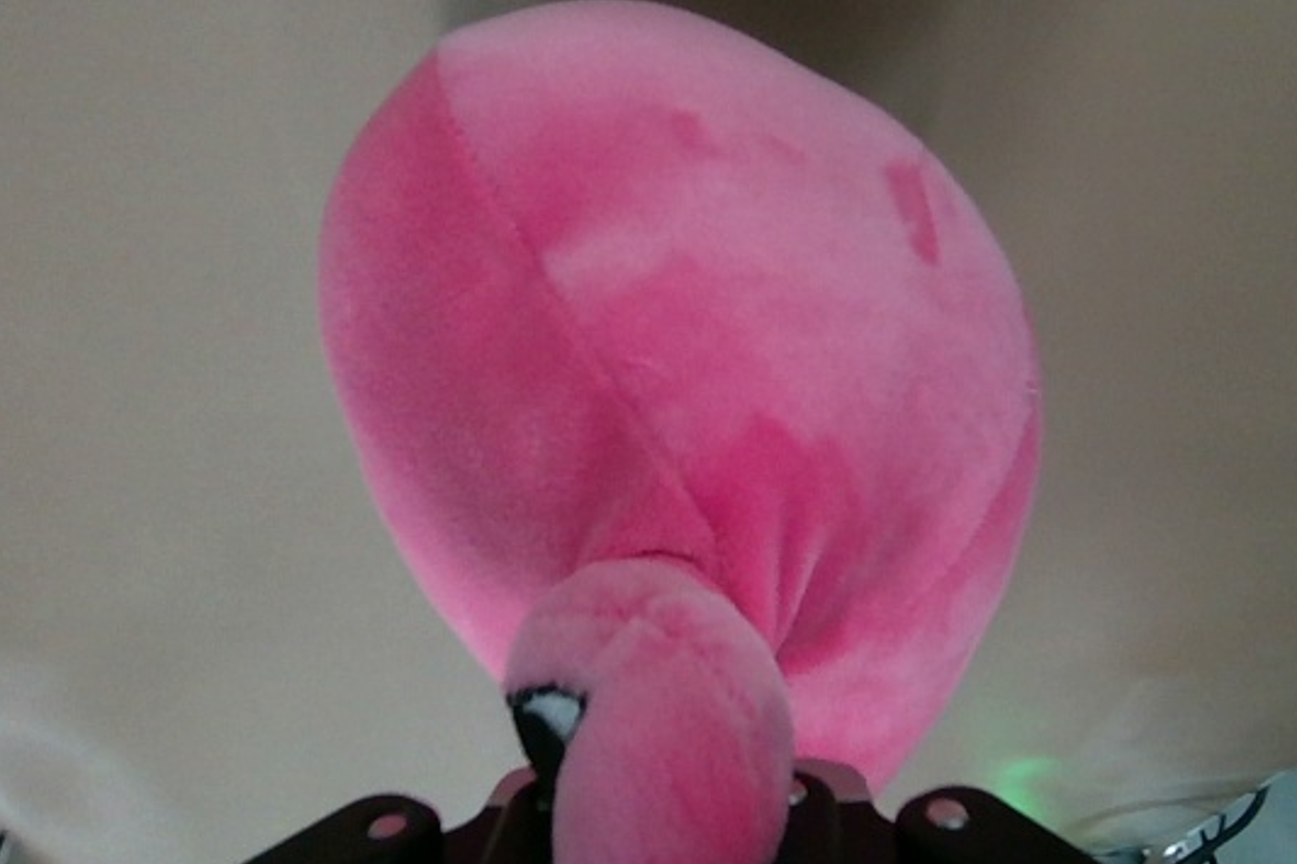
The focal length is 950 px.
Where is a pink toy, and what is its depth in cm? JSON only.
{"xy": [682, 351], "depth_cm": 17.0}
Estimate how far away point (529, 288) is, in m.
0.172
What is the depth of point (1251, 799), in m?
1.102
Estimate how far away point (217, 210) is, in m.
0.328
